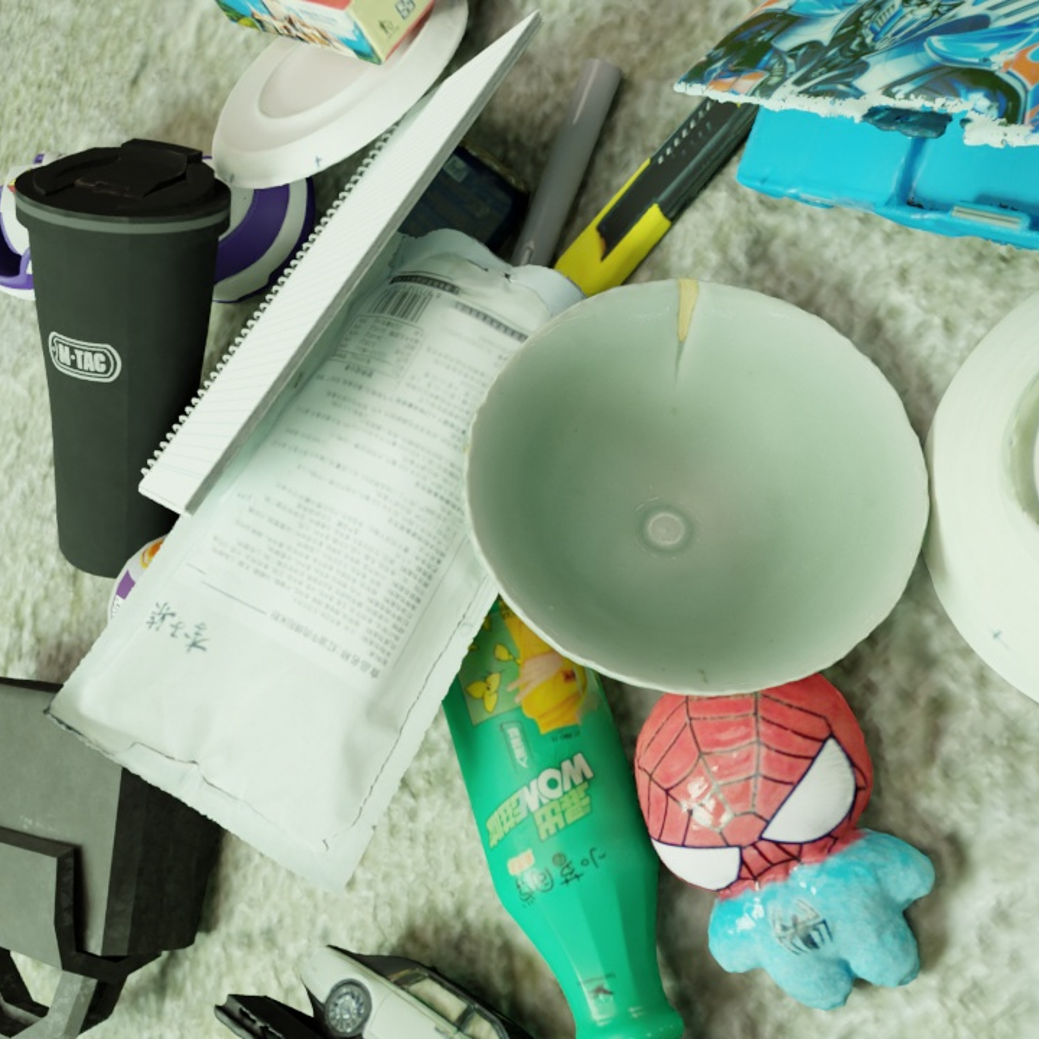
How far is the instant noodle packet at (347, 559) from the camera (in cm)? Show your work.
Edges: (541, 269), (196, 811)
True span across the view ≈ 27.2 cm
Span in pixels = √((541 - 196)² + (811 - 269)²) = 642 px
Focal length ≈ 1320 px
Distance from the camera = focal length · true span / span in pixels = 1320 · 27.2 / 642 = 55.9 cm
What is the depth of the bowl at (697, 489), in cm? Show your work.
Edges: (467, 486), (928, 486)
True span across the view ≈ 18.2 cm
Span in pixels = 928 - 467 = 461 px
Distance from the camera = focal length · true span / span in pixels = 1320 · 18.2 / 461 = 52.1 cm
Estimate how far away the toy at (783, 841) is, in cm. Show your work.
Edges: (675, 695), (838, 1007)
True span across the view ≈ 13.0 cm
Span in pixels = √((838 - 675)² + (1007 - 695)²) = 352 px
Distance from the camera = focal length · true span / span in pixels = 1320 · 13.0 / 352 = 48.8 cm
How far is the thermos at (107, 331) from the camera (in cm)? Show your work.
Edges: (63, 155), (116, 572)
True span across the view ≈ 22.2 cm
Span in pixels = √((116 - 63)² + (572 - 155)²) = 420 px
Distance from the camera = focal length · true span / span in pixels = 1320 · 22.2 / 420 = 69.8 cm
